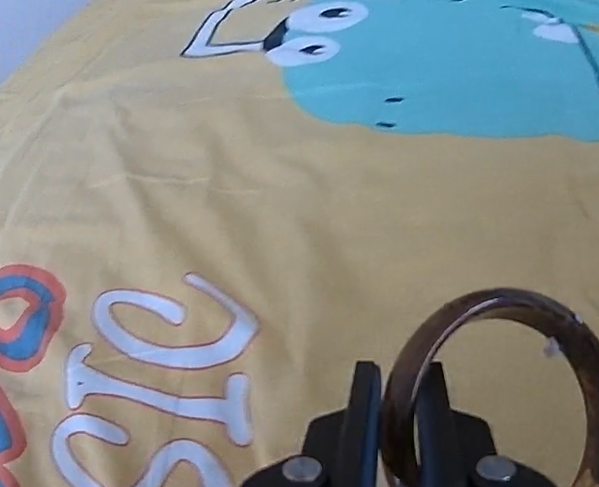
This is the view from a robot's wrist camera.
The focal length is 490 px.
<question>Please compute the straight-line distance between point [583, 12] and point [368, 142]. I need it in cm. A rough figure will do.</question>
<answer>32 cm</answer>
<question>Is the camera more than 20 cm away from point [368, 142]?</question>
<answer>Yes</answer>
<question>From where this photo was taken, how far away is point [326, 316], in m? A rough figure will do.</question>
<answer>0.26 m</answer>
